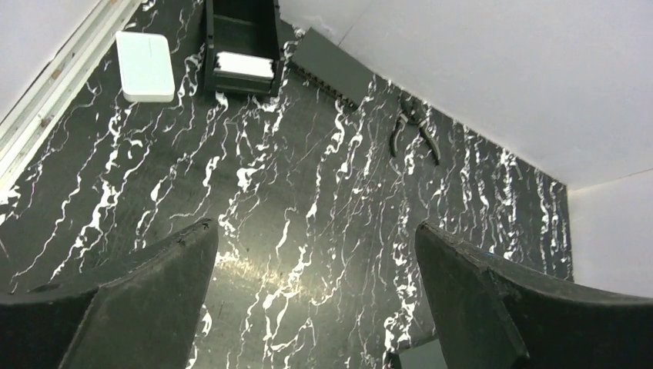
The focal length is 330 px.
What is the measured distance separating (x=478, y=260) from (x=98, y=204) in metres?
0.478

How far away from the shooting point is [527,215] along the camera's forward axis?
2.682ft

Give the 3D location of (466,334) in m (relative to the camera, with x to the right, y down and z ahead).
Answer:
(0.043, 0.044, 0.098)

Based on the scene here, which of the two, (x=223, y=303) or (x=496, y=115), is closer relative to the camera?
(x=223, y=303)

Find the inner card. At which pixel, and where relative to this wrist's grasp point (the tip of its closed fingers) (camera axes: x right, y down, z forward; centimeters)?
(245, 64), offset (-11.7, -21.2, 37.7)

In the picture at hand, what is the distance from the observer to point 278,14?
556 mm

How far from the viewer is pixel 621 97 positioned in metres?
0.646

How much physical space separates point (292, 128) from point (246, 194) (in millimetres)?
151

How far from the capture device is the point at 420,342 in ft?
1.909

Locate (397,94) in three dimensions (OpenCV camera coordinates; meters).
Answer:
(0.173, -0.209, 0.742)

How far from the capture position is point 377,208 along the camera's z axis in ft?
2.056

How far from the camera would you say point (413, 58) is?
26.95 inches

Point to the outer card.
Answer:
[144,64]

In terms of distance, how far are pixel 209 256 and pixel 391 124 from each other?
0.622 meters

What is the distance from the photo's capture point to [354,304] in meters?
0.550

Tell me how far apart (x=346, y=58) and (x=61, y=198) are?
53.5 centimetres

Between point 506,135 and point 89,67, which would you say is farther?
point 506,135

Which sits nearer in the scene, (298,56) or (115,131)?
(115,131)

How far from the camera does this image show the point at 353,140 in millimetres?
649
